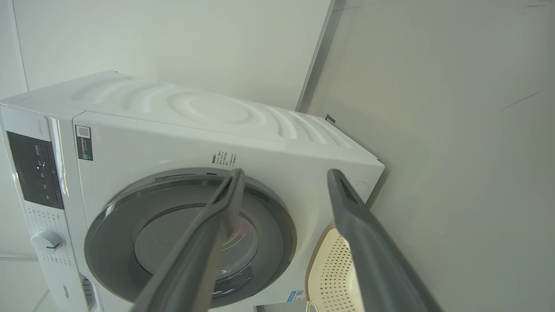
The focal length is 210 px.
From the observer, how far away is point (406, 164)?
0.509 meters

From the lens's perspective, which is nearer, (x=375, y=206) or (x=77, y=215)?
(x=77, y=215)

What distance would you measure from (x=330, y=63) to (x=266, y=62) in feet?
0.942

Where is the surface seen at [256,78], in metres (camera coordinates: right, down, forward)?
(-0.089, -0.333, 0.915)

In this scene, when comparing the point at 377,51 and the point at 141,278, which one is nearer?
the point at 141,278

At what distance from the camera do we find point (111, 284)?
45.0 cm

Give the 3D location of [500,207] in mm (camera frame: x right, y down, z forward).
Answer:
(363, 85, 330)

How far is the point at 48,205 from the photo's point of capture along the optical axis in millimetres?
375

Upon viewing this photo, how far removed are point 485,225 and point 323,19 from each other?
34.53 inches

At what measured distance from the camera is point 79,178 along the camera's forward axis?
36.6cm

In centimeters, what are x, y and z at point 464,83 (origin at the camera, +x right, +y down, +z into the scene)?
(37.5, -14.5, 41.3)

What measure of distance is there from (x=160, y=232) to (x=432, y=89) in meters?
0.708

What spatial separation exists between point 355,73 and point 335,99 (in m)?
0.128

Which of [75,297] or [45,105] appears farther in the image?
[75,297]

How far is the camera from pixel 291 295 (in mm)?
693

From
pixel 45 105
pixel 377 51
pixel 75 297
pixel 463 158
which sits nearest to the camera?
pixel 45 105

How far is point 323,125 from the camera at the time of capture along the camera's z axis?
71.7cm

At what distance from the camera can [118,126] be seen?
34.5 cm

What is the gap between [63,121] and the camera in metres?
0.322

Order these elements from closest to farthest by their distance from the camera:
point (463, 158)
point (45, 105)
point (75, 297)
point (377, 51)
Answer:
point (45, 105), point (463, 158), point (75, 297), point (377, 51)

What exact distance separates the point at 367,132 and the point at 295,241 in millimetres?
394

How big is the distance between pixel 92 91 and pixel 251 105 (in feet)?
1.273

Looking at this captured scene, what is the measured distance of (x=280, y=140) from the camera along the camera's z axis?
0.483 meters
